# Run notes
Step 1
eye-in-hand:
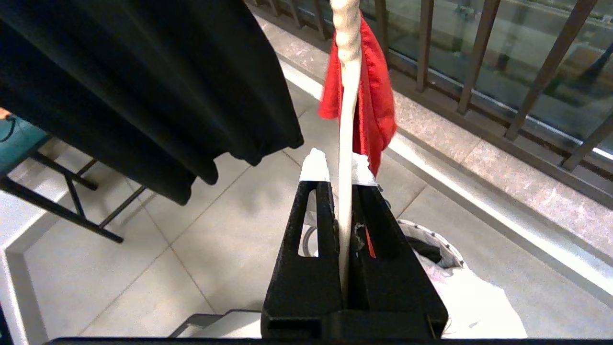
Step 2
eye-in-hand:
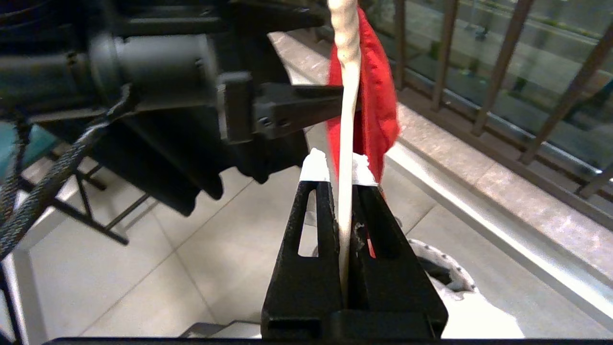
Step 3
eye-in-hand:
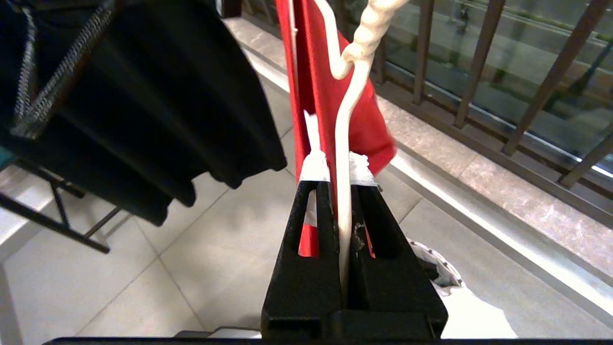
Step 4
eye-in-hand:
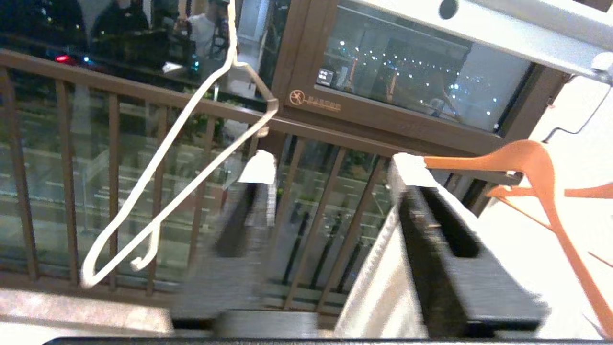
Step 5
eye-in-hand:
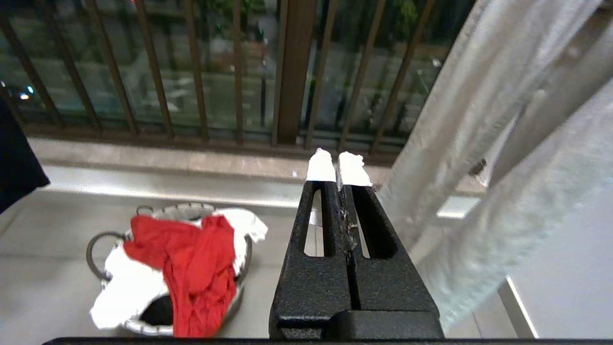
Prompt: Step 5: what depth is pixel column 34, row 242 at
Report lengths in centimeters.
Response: 119.0 cm.

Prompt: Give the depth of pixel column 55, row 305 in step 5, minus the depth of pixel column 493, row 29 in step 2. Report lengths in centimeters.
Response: 45.4 cm.

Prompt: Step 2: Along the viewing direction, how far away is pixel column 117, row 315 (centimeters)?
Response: 124.9 cm.

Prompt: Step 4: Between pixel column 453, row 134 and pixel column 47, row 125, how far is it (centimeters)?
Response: 114.6 cm.

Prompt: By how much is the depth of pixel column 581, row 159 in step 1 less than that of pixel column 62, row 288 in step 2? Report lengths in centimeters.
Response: 76.1 cm.

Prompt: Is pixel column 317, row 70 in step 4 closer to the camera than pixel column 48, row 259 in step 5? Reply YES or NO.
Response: YES.

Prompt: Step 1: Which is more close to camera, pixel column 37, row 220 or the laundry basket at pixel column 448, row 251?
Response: The laundry basket at pixel column 448, row 251.

